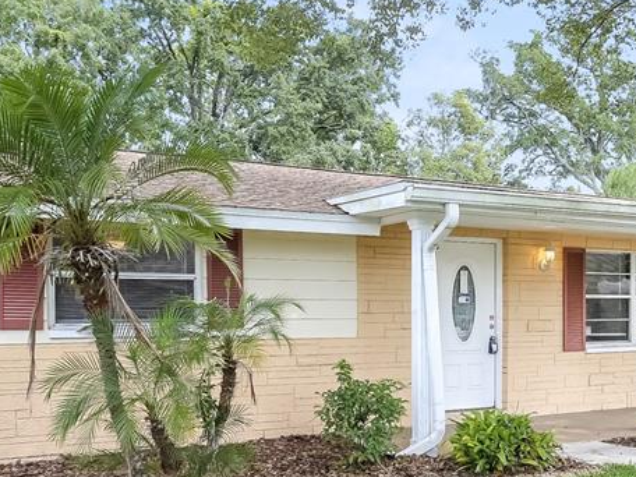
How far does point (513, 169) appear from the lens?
82.3ft

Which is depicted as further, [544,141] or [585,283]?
[544,141]

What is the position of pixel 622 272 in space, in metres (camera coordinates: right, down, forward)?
(4.25, 0.48, 9.69)

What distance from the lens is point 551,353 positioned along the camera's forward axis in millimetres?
9192

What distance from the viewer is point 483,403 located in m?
8.84

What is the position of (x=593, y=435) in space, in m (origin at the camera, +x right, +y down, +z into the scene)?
(3.07, 2.20, 7.81)

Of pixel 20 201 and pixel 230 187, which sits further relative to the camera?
pixel 230 187

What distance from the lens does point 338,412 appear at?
6.81 metres

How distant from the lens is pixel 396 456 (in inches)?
268

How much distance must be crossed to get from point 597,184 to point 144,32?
15.4 metres

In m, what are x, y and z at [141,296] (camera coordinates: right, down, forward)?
(-1.72, 0.57, 7.57)

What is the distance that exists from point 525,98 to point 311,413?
18.6 m

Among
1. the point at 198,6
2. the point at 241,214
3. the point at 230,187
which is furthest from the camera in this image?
the point at 198,6

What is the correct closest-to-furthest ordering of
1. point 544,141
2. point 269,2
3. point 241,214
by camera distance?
point 241,214 → point 269,2 → point 544,141

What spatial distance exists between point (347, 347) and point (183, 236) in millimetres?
3759

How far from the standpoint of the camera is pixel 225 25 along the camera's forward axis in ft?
29.8

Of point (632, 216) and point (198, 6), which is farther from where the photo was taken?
point (198, 6)

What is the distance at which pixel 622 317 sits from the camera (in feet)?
31.9

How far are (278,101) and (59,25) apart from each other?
546 cm

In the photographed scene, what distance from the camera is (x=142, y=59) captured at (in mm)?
19140

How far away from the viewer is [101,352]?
4897 millimetres

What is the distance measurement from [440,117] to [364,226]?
1826 cm

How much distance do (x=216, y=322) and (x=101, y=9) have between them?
15.2m
